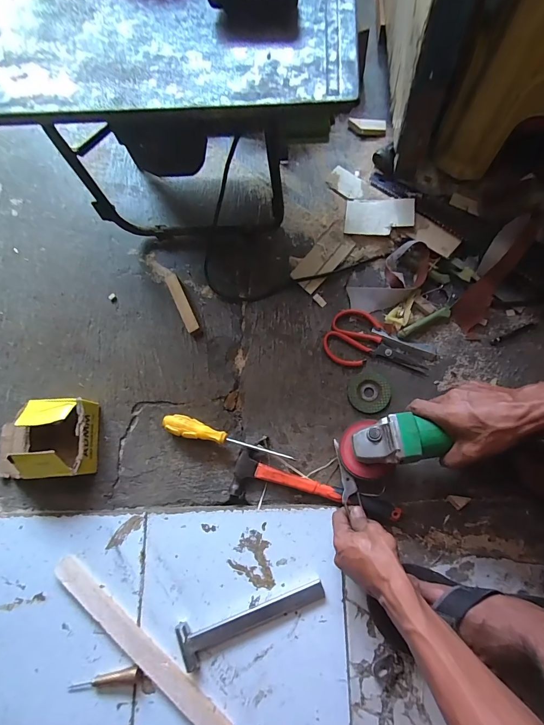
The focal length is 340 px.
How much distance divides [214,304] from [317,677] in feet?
1.936

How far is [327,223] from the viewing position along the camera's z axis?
63.8 cm

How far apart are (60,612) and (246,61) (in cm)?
76.3

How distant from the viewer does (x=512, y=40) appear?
52.0 cm

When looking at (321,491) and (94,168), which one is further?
(94,168)

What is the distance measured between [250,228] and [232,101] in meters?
0.221

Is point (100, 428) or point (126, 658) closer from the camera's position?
point (126, 658)

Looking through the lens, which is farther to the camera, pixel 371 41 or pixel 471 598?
pixel 371 41

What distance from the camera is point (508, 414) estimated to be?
354 mm

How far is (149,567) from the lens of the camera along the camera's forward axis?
48.7cm

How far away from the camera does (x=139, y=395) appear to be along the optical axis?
1.900 ft

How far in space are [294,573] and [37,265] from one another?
0.696 metres

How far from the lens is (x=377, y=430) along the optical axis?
17.33 inches

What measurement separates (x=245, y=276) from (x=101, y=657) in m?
0.617

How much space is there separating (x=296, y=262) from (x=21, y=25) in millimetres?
443

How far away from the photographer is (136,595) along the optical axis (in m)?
0.476

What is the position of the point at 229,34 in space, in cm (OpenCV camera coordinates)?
(-4.4, -38.0, 44.2)

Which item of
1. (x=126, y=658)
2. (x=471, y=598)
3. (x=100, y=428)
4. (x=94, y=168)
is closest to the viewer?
(x=471, y=598)

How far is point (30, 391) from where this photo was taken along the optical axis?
1.981ft

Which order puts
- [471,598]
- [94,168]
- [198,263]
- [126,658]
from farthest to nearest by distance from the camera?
[94,168], [198,263], [126,658], [471,598]

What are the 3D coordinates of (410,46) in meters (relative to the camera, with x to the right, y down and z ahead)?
(0.202, -0.440, 0.508)

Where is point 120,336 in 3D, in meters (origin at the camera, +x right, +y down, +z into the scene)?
(-0.257, -0.035, 0.615)

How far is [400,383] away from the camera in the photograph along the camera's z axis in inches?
21.03
